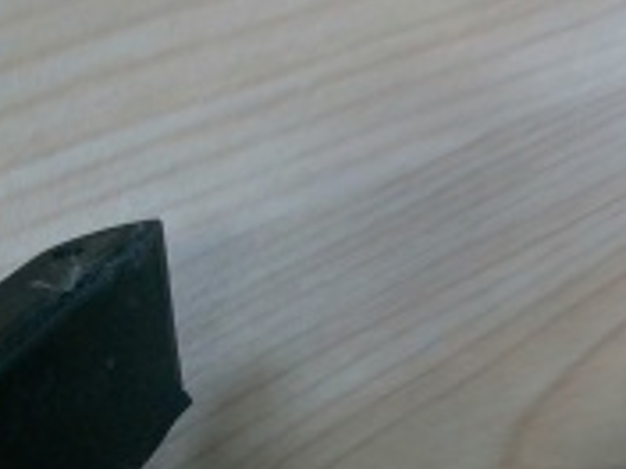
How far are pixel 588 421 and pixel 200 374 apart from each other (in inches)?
2.11

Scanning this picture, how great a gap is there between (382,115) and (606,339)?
0.162ft

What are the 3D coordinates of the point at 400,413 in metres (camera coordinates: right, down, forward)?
(0.012, 0.024, 0.105)

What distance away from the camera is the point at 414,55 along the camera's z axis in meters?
0.128

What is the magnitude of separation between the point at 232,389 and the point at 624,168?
67mm

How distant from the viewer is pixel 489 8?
129 mm

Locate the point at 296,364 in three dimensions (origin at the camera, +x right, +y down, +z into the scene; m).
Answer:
(-0.002, 0.018, 0.110)

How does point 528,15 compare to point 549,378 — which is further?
point 528,15

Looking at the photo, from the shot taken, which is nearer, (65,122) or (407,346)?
(407,346)

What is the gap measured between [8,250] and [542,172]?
8.0 cm

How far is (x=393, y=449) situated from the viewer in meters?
0.104

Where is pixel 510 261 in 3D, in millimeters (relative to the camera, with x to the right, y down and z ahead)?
(29, 4, 111)

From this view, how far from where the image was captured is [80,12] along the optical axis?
0.456ft

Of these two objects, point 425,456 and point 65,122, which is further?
point 65,122

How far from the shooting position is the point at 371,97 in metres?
0.125

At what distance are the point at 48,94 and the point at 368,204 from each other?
0.179ft

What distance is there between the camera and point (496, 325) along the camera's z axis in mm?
108

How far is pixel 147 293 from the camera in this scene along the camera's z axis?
0.085 meters

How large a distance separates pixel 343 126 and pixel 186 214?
0.027 metres

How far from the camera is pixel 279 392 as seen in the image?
109 mm

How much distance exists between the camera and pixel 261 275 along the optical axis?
116 mm
